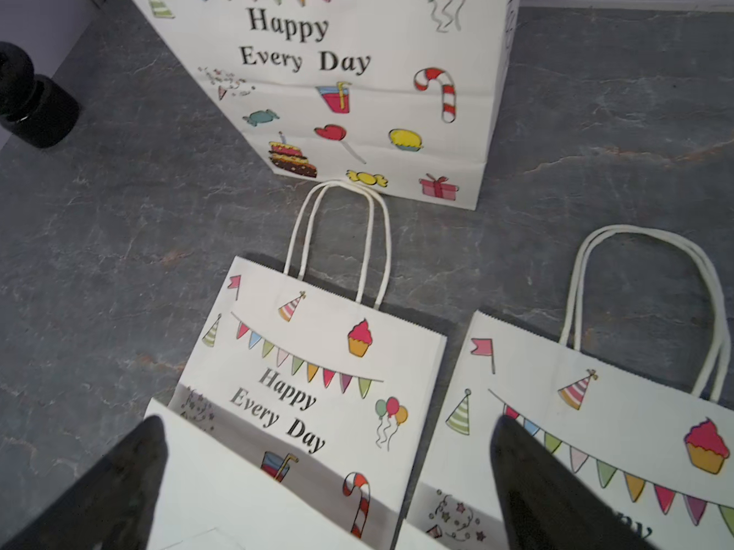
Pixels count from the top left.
(1) how much to nudge the hand left or right for the paper bag at (308, 379)
(Unit: centimeters) Use a full sentence.
Solution: With respect to the gripper tips, the lateral displacement of the paper bag at (308, 379) is 1.5 centimetres to the left.
(2) The paper bag at (308, 379): still ahead of the fingertips after they advance 30 centimetres in the direction they face? Yes or no?
Solution: No.
